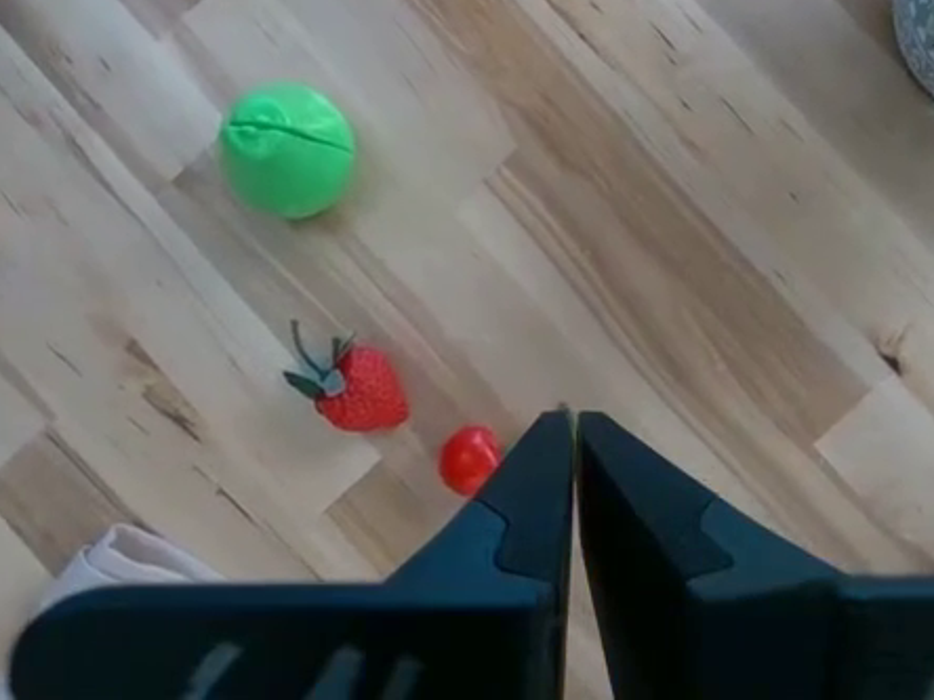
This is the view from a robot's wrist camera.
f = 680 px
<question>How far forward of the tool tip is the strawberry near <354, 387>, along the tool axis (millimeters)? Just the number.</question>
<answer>134</answer>
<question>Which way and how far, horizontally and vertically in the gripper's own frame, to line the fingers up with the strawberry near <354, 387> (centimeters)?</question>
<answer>left by 7.0; down by 5.6</answer>
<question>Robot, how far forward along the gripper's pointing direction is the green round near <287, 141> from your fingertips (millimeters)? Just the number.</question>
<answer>139</answer>
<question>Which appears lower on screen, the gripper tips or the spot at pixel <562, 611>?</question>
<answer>The spot at pixel <562, 611></answer>
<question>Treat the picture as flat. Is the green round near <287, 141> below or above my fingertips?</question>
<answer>Above</answer>
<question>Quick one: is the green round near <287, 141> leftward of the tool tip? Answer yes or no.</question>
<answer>Yes</answer>
